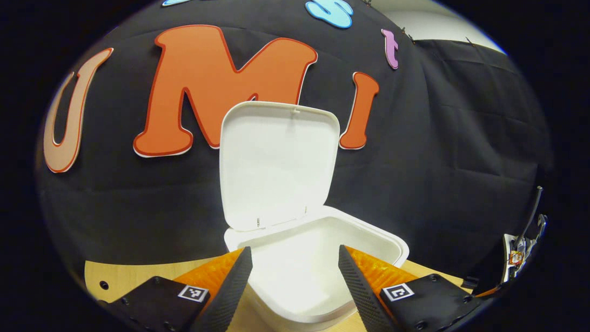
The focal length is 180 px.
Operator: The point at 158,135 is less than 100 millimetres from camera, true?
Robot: no
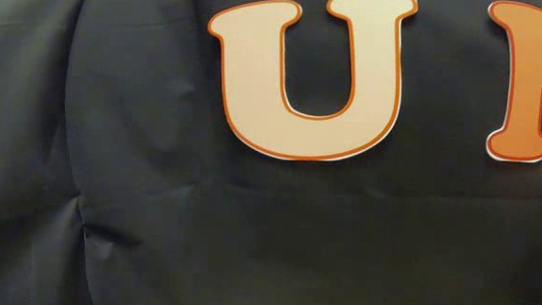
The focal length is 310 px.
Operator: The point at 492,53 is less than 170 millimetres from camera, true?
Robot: no
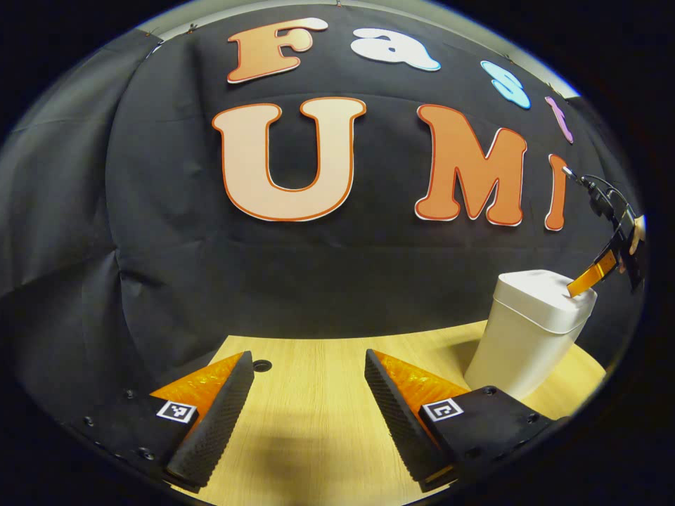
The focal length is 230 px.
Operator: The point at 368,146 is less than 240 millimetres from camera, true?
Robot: no
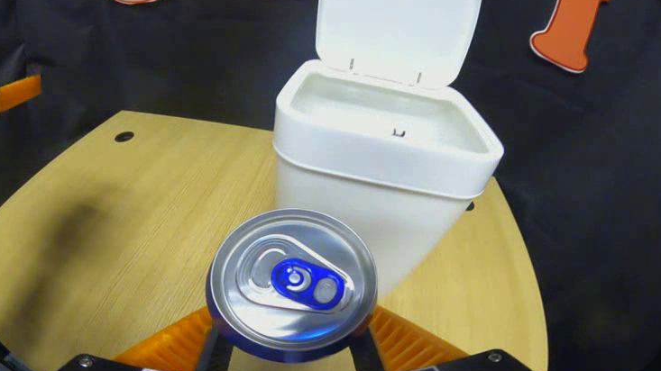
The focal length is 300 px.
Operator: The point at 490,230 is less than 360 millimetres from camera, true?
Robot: no
